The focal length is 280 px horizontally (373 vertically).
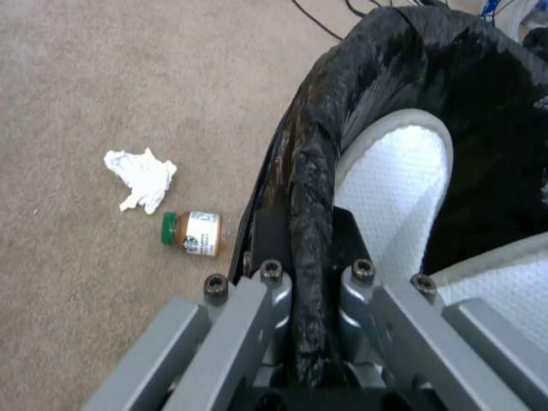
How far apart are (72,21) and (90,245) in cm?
48.6

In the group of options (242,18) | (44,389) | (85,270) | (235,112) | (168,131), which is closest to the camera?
(44,389)

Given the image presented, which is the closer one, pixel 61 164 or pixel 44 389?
pixel 44 389

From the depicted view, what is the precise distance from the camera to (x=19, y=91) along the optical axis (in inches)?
20.86

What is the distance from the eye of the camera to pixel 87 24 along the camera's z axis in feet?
2.218

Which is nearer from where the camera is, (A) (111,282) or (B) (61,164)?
(A) (111,282)

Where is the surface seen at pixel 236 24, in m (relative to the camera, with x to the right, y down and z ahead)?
(-0.111, -0.407, 0.852)

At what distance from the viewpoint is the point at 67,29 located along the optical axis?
64.9 cm

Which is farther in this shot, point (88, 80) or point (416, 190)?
point (88, 80)

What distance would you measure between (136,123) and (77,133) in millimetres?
102

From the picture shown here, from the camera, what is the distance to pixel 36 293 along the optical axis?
378mm

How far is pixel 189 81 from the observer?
67.0cm

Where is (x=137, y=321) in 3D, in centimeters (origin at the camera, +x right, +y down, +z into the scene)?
(-19.1, 12.6, 39.5)

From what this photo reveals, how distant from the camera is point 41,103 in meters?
0.530

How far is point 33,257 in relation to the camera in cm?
39.8

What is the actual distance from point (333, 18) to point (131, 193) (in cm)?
90.0

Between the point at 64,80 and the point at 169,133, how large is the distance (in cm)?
23.1

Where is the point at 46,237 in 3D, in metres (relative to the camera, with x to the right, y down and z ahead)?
(-0.338, 0.040, 0.416)

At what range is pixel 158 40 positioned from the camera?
715mm

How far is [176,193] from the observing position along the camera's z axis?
0.512m

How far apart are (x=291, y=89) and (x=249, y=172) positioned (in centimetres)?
27.6

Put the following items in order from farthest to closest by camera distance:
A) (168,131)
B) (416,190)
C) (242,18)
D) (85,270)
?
(242,18), (168,131), (85,270), (416,190)

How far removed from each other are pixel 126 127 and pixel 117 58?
0.584ft
